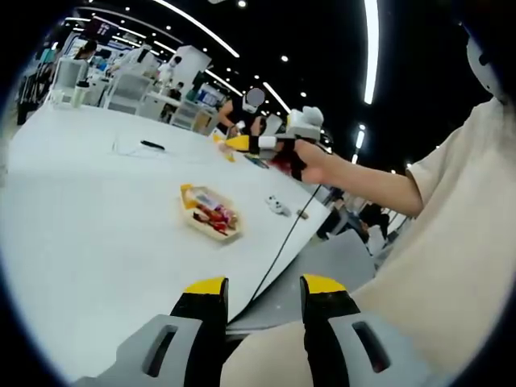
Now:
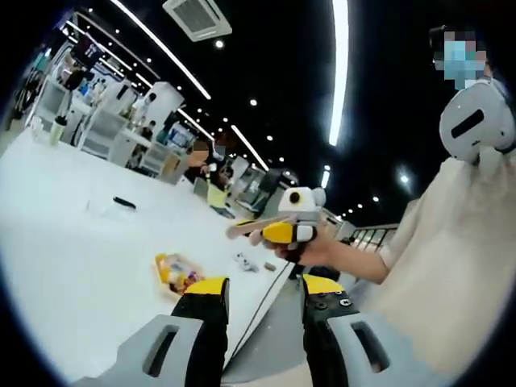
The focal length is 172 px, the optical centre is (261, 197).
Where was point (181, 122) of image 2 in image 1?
[209, 82]
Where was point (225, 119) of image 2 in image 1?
[256, 76]
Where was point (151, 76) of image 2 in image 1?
[173, 43]
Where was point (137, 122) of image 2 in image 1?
[164, 84]
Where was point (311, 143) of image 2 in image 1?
[346, 101]
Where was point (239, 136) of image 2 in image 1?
[272, 93]
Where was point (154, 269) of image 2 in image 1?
[179, 200]
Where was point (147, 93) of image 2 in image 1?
[171, 58]
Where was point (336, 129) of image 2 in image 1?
[371, 87]
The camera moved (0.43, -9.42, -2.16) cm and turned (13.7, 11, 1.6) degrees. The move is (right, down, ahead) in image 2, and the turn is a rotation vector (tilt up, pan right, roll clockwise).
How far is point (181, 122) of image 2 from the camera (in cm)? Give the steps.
Same point in image 1: (209, 82)
Lens distortion: too large to triangulate
Estimated depth ≈ 500.4 cm
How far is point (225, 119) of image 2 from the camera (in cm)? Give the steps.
Same point in image 1: (256, 76)
Lens distortion: too large to triangulate
Estimated depth ≈ 508.5 cm
